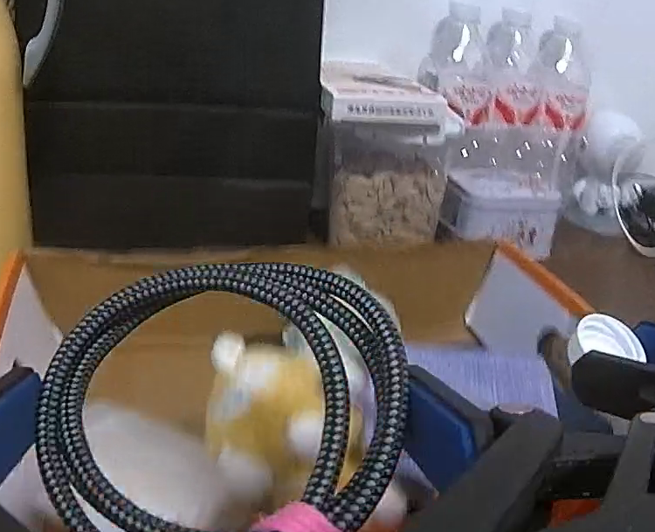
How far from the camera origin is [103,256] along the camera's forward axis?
380 millimetres

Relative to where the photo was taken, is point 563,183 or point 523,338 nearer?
point 523,338

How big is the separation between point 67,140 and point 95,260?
0.587ft

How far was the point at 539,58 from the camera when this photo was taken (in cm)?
66.1

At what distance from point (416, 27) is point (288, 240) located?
26.3 centimetres

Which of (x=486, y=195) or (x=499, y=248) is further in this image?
(x=486, y=195)

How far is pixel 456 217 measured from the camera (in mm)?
605

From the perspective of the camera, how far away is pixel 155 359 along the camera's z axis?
1.309ft

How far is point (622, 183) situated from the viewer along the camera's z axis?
709mm

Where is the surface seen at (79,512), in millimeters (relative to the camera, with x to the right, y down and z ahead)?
(-48, 51, 120)

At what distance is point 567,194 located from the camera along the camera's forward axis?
72.9 cm

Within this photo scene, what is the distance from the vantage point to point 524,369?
1.112ft

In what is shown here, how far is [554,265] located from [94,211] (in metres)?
0.429

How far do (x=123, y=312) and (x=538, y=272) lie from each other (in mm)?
320

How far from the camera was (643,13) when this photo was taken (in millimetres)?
677

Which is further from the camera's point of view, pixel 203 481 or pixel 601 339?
pixel 203 481

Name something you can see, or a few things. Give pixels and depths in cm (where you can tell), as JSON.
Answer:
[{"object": "fuzzy yellow-and-white plush toy", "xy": [276, 411], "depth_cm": 23.9}, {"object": "open orange cardboard box", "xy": [529, 285], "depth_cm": 41.8}, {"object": "coiled braided black-and-grey cable", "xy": [224, 411]}]

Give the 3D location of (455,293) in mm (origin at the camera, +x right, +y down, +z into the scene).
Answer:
(92, 21, 463)
